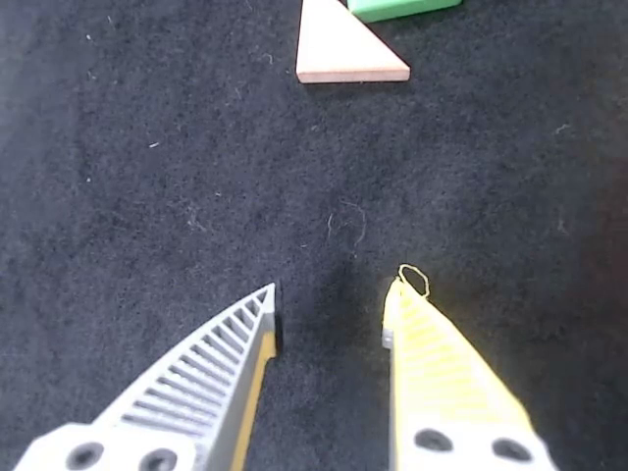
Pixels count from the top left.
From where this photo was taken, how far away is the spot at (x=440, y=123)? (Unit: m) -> 0.136 metres
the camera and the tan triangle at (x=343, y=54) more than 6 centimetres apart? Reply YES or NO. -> YES
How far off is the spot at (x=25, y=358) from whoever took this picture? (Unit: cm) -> 15.0 centimetres
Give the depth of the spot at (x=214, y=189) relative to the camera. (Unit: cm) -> 14.5 centimetres
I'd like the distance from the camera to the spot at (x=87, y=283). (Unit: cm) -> 14.9 centimetres
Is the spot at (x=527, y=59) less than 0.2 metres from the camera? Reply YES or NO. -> YES
